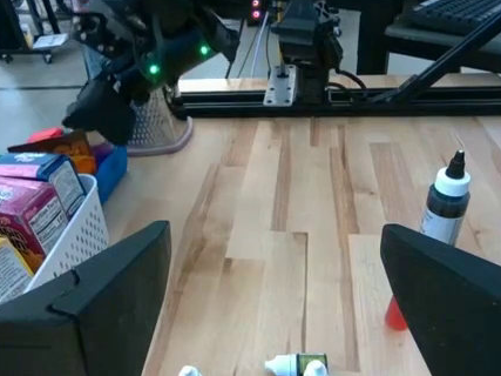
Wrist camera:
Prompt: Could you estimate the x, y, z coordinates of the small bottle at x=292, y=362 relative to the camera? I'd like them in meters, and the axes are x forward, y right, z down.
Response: (0.296, 0.039, 0.149)

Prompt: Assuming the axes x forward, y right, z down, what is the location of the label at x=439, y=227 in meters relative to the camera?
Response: (0.361, 0.188, 0.053)

